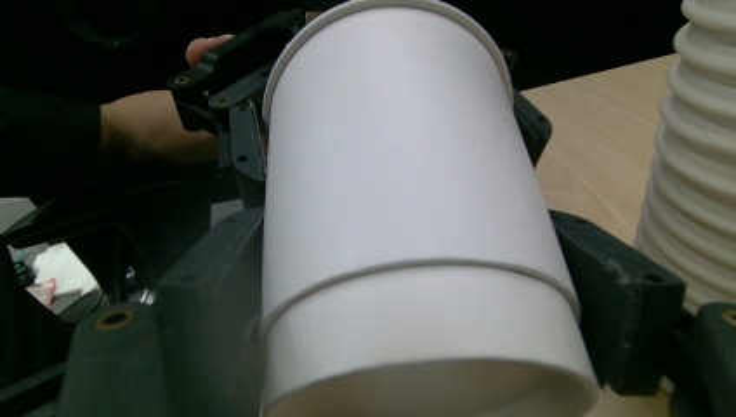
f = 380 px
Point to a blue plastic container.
No blue plastic container visible
